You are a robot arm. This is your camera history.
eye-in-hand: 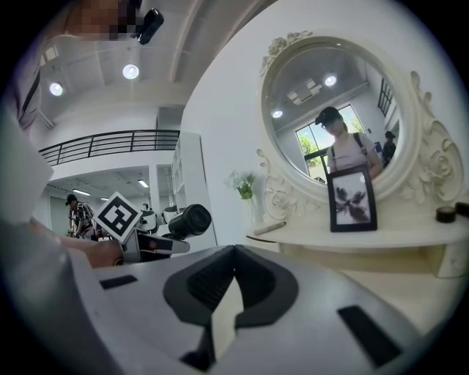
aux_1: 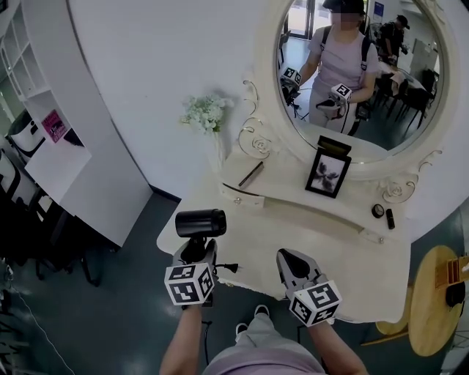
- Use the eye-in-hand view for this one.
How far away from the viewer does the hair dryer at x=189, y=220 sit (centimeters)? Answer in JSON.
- {"value_cm": 21.0}
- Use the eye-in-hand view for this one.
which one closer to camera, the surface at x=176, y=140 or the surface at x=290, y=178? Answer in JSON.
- {"value": "surface at x=290, y=178"}
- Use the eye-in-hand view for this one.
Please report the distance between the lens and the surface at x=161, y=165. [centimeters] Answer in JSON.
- {"value_cm": 289.5}
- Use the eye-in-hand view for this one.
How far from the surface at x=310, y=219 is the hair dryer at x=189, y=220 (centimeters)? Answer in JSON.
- {"value_cm": 34.8}
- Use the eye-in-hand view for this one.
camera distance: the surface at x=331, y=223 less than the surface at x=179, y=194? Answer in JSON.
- {"value": true}
